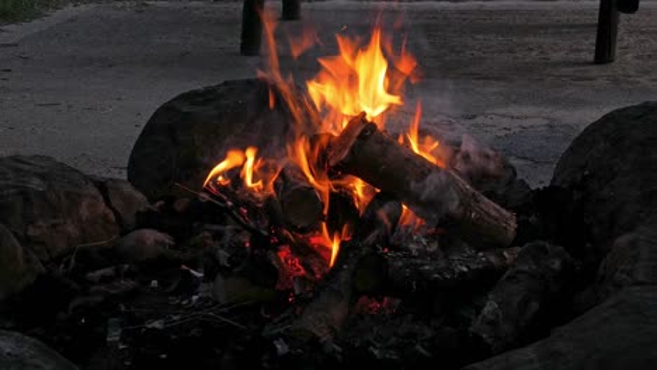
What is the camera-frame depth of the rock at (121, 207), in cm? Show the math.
Opposite edges: (96, 176), (127, 231)
Physical size across the view ≈ 24.7 cm
Size in pixels = √((127 − 96)² + (231 − 176)²) = 63 px
Focal length ≈ 1000 px
Distance from the camera = focal length × physical size ÷ size in pixels = 1000 × 24.7 ÷ 63 = 392.1 cm
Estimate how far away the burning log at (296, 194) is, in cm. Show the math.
Opposite edges: (290, 165), (301, 232)
Physical size across the view ≈ 22.1 cm
Size in pixels = √((301 − 290)² + (232 − 165)²) = 68 px
Distance from the camera = focal length × physical size ÷ size in pixels = 1000 × 22.1 ÷ 68 = 325.0 cm
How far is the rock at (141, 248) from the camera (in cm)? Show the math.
Opposite edges: (116, 251), (172, 238)
Physical size across the view ≈ 20.5 cm
Size in pixels = √((172 − 116)² + (251 − 238)²) = 57 px
Distance from the camera = focal length × physical size ÷ size in pixels = 1000 × 20.5 ÷ 57 = 359.6 cm
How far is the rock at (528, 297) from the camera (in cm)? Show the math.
Opposite edges: (563, 247), (490, 350)
Physical size across the view ≈ 35.9 cm
Size in pixels = √((563 − 490)² + (350 − 247)²) = 126 px
Distance from the camera = focal length × physical size ÷ size in pixels = 1000 × 35.9 ÷ 126 = 284.9 cm
